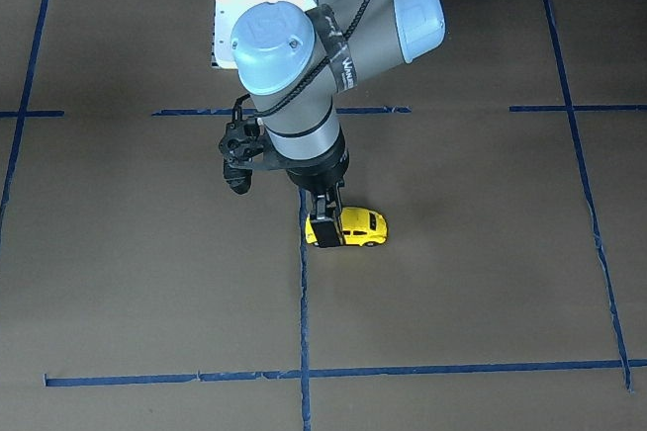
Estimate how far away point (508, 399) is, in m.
0.830
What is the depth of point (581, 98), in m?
1.025
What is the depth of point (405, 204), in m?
0.937
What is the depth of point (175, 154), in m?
0.959
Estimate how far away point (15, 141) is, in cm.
95.7
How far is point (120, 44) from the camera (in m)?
1.027
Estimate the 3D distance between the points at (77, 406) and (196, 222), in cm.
27.8
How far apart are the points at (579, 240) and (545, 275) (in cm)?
7.2
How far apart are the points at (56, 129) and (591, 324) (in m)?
0.779
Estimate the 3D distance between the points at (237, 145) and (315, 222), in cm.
12.0
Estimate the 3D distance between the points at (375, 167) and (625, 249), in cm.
36.0
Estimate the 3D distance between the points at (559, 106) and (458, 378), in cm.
45.9
